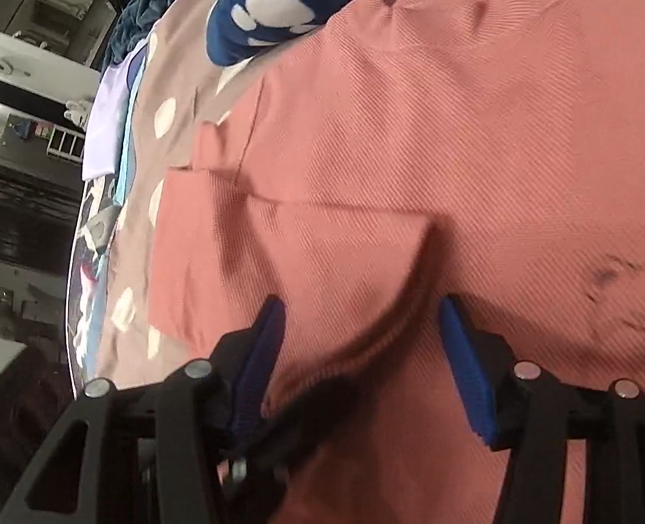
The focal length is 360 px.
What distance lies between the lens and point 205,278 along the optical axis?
0.689 feet

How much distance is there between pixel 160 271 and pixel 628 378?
0.953 feet

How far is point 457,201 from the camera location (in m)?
0.114

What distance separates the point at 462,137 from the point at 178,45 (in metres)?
0.581

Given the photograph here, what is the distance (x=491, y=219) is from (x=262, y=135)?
15.3cm

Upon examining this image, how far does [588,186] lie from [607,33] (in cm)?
5.6

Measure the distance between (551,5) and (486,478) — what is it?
170 millimetres

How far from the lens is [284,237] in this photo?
174 mm

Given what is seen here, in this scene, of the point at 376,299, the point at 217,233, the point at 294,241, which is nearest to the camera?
the point at 376,299

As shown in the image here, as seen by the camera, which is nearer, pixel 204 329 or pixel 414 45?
pixel 414 45

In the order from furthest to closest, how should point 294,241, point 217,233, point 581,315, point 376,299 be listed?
point 217,233, point 294,241, point 376,299, point 581,315

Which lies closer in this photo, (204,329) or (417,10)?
(417,10)

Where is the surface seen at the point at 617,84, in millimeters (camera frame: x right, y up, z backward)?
(90, 51, -71)

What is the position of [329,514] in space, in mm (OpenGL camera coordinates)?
(-1, -118, -135)

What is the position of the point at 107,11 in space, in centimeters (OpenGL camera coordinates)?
(-224.6, 231.4, -239.0)

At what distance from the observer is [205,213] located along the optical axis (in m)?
0.212

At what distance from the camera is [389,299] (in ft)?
0.402

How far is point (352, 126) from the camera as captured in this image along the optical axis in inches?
6.13

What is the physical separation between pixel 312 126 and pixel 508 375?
0.490 feet

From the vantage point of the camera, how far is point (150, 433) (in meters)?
0.074

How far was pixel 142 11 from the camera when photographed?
74.2 centimetres

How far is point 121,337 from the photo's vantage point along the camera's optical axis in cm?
48.4

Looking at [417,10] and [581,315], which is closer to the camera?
[581,315]
